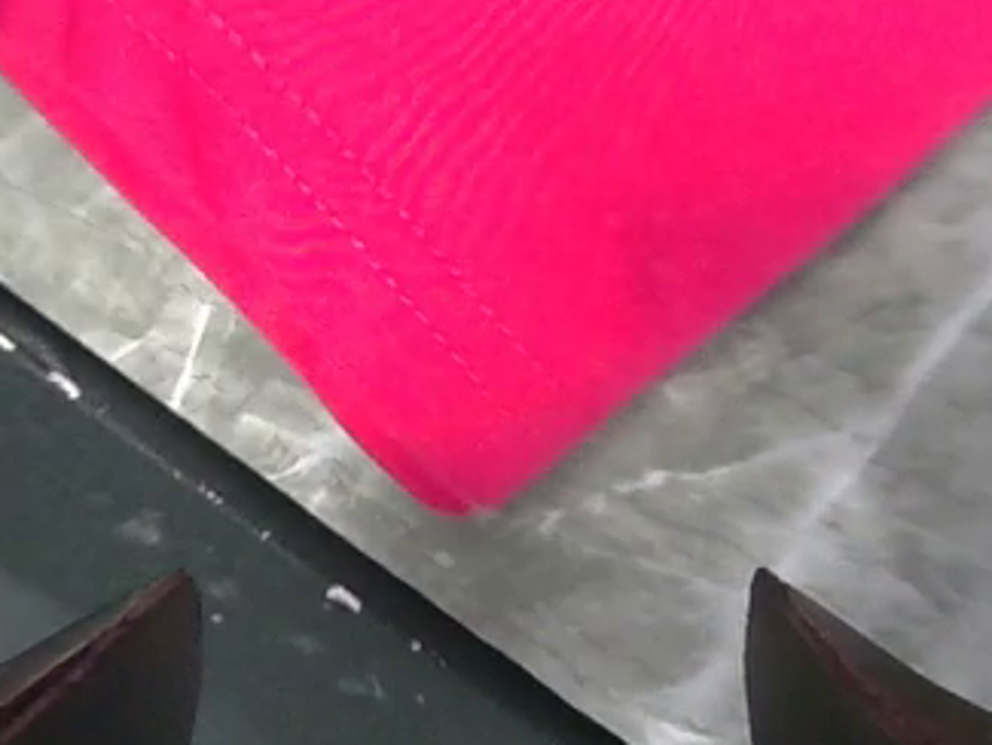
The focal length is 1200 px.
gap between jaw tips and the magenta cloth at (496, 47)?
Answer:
67 millimetres
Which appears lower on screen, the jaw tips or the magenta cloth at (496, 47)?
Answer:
the jaw tips
